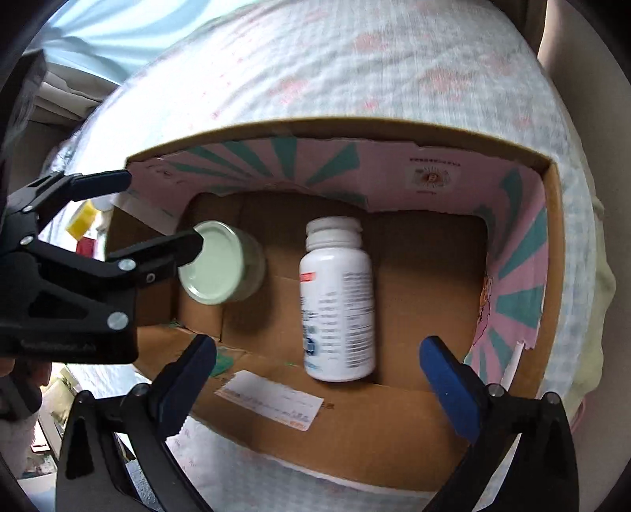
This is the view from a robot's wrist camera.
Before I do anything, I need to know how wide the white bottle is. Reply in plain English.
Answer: It's about 1.9 in across.
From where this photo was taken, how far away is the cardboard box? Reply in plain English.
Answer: The camera is 4.5 in from the cardboard box.
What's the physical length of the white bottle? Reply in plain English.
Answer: Roughly 4.2 in.
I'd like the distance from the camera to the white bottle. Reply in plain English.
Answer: About 5.8 in.
